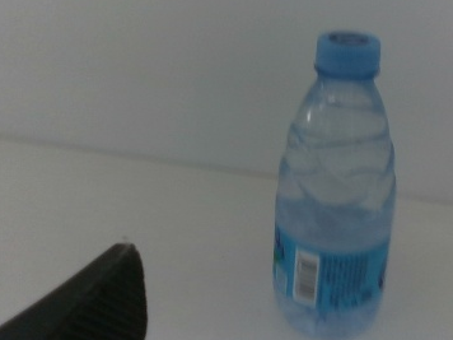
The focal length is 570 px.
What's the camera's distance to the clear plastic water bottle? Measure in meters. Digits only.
0.283
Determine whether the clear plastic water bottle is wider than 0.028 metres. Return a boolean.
true
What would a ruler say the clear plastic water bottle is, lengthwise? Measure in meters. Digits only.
0.165
